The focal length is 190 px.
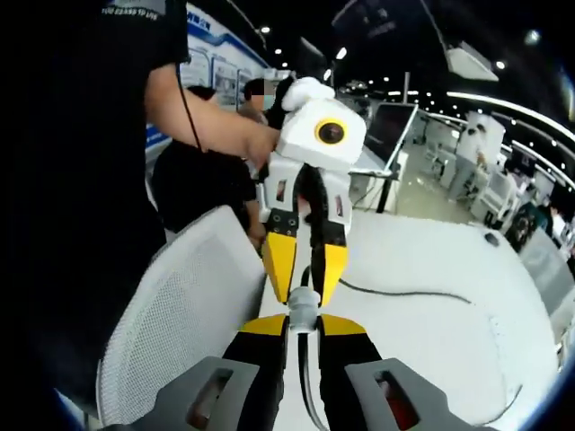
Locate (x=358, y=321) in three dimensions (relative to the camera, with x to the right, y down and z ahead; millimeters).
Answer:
(113, 179, 302)

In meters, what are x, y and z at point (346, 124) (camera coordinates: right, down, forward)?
(0.042, -0.082, 0.139)

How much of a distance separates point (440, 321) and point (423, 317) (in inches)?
2.01

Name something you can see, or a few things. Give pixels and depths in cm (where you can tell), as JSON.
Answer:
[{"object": "gland", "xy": [304, 311], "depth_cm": 10.8}, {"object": "cable", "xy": [304, 363]}]

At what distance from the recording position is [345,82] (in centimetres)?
366.0

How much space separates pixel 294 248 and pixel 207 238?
0.653ft

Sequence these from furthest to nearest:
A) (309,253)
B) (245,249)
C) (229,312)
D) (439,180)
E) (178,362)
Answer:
(439,180) → (309,253) → (245,249) → (229,312) → (178,362)

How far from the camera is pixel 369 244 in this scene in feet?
1.581

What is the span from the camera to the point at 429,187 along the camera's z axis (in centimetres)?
310.8

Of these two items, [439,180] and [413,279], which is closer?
[413,279]

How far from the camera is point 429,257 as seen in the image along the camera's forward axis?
1.467 ft

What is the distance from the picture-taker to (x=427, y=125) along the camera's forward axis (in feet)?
12.502

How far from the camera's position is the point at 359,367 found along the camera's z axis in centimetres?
5.1

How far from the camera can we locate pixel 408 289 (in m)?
0.359

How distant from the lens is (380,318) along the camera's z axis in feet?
1.002

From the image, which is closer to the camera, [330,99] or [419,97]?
[330,99]

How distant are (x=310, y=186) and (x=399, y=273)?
1.155 feet

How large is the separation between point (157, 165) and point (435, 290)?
40.19 inches
